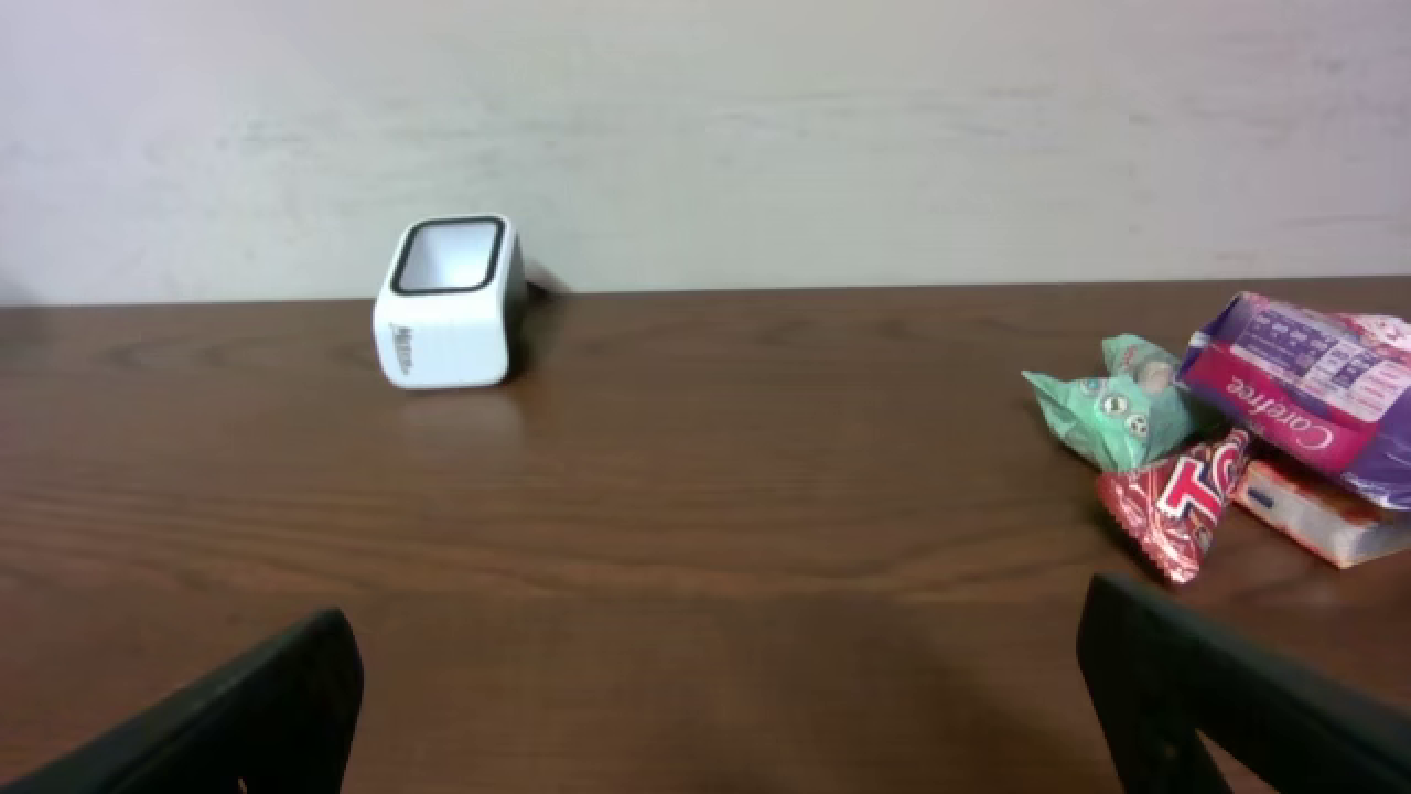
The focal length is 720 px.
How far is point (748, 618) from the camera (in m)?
0.312
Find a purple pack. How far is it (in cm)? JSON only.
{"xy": [1301, 371], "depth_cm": 30.8}
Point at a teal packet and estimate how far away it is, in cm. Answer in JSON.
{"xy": [1125, 420], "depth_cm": 36.4}
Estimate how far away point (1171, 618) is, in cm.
7.8
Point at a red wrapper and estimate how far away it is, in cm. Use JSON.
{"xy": [1162, 497], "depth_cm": 31.0}
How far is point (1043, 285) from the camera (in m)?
0.593
